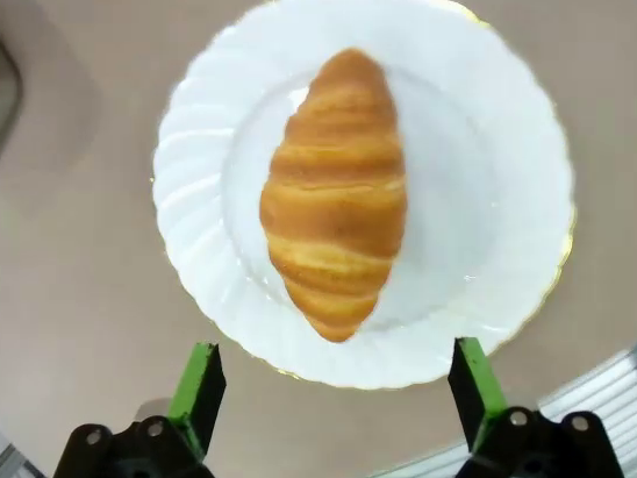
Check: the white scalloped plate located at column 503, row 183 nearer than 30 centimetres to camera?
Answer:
Yes.
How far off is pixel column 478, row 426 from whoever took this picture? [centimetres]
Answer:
Approx. 9.7 centimetres.
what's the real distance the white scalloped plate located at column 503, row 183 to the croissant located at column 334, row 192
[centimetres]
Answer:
Approx. 8.8 centimetres.
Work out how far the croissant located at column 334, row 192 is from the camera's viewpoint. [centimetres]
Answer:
Approx. 16.9 centimetres.
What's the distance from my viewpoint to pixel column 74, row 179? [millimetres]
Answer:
Approx. 241 millimetres.
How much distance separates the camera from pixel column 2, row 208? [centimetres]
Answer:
Approx. 26.4 centimetres.
